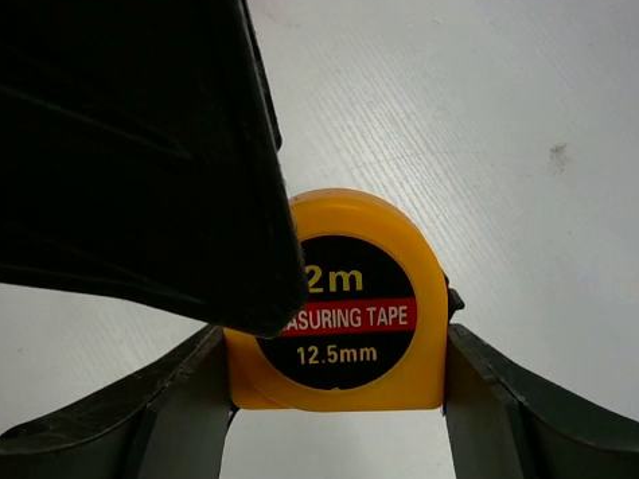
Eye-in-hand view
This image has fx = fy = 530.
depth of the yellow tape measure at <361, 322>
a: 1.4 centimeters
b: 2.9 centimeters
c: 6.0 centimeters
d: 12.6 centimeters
d: 12.6 centimeters
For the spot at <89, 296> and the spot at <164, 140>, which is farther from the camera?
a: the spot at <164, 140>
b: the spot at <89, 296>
b: the spot at <89, 296>
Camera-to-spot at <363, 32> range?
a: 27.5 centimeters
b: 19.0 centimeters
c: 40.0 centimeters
c: 40.0 centimeters
